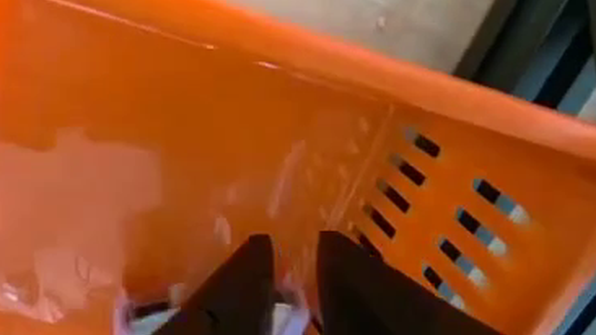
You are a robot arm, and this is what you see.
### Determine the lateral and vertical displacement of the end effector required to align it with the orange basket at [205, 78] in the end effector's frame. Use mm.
To line the gripper up with the orange basket at [205, 78] in its own frame, it should move 19 millimetres left and 31 millimetres up.

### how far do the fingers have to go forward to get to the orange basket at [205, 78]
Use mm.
Depth-wise, along the approach, the orange basket at [205, 78] lies in front of the fingers by 24 millimetres.

